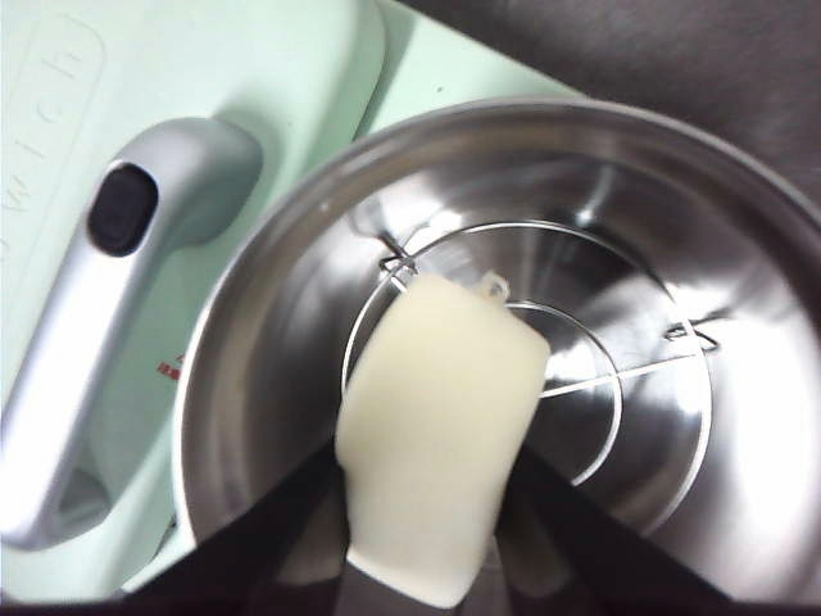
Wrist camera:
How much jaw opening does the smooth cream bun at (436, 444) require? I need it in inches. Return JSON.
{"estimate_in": 1.3}
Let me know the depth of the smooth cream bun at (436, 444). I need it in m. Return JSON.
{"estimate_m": 0.101}
